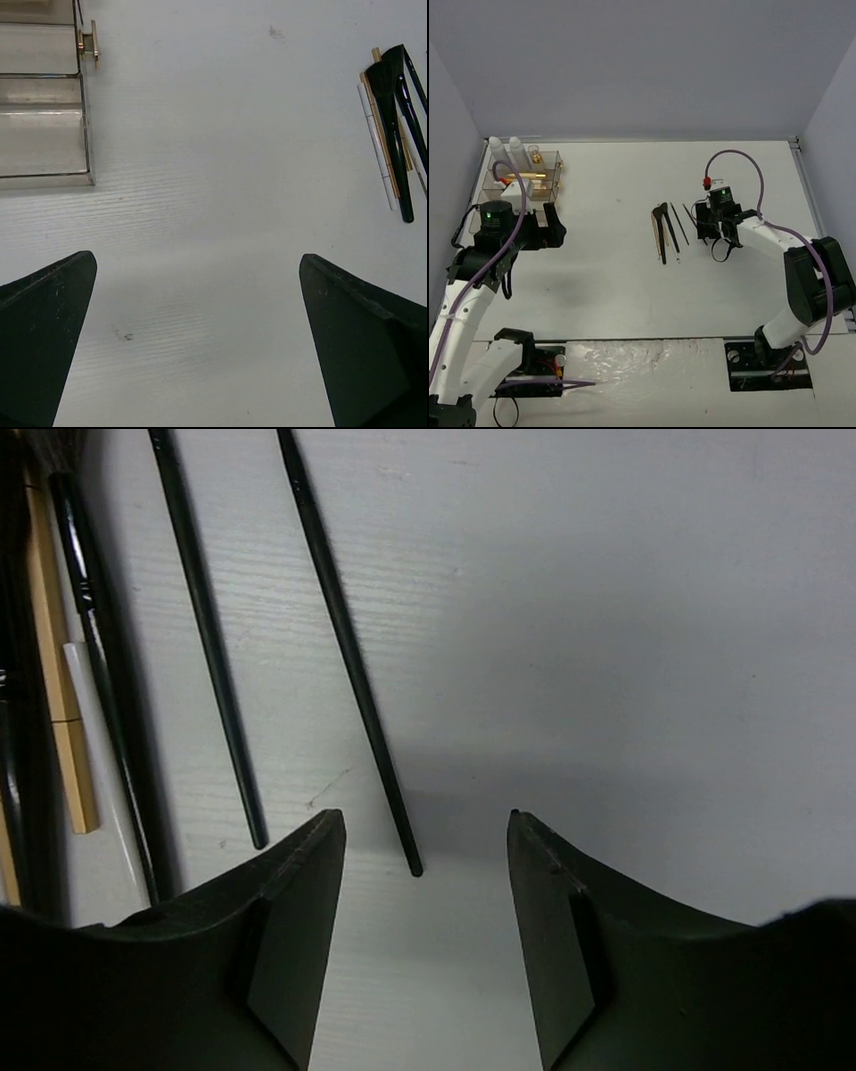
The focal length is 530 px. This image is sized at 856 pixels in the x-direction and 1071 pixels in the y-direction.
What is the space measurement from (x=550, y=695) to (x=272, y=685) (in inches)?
3.57

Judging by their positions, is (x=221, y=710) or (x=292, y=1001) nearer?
(x=292, y=1001)

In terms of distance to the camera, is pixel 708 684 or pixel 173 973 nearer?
pixel 173 973

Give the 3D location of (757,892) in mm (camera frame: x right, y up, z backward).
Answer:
(116, -50, -181)

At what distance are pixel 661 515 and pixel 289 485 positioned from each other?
4.49 inches

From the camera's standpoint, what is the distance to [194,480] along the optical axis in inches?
6.36

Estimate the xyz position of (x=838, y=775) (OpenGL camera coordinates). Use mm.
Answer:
(137, -9, -172)

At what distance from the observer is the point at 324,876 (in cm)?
12.2

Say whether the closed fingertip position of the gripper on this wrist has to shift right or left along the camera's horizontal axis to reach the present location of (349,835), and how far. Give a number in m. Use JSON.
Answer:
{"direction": "left", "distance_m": 0.025}

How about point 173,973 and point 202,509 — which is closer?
point 173,973

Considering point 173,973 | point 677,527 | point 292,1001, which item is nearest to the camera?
point 173,973

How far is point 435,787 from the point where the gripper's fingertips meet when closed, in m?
0.03

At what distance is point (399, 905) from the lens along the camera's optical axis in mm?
186

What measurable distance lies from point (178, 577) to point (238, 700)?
4.3 cm

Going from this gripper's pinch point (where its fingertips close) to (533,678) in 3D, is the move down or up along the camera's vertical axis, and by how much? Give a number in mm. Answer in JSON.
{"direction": "up", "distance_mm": 43}

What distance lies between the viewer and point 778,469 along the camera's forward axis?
6.11 inches

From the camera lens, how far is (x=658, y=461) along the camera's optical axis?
0.16m

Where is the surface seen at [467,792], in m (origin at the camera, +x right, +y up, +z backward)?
(0.015, -0.015, -0.178)

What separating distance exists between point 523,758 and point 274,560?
0.10 meters

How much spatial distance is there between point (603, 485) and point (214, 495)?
119mm

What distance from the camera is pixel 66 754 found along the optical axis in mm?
175

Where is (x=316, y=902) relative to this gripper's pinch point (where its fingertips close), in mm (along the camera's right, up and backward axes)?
(-23, -13, 35)

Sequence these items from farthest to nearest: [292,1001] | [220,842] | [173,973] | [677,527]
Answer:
[220,842], [677,527], [292,1001], [173,973]

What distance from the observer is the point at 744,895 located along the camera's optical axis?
0.18m

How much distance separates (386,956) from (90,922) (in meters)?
0.11

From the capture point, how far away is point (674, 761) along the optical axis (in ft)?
0.57

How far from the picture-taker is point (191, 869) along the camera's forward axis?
186 millimetres
